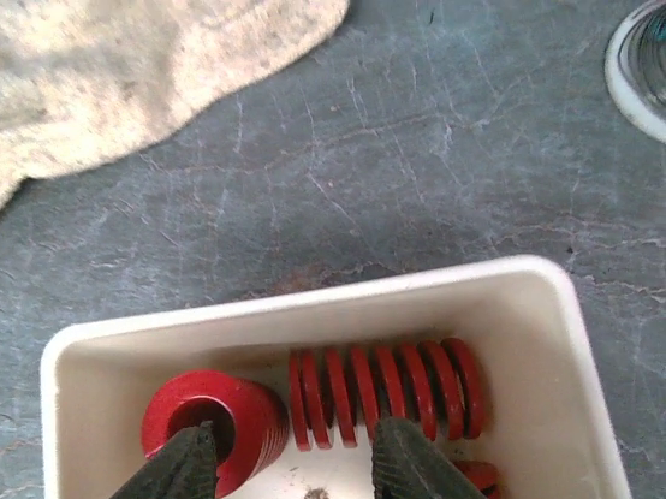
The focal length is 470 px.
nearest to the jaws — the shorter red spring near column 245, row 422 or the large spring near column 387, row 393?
shorter red spring
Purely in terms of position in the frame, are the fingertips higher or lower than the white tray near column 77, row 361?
lower
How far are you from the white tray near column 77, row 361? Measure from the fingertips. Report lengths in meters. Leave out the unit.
0.052
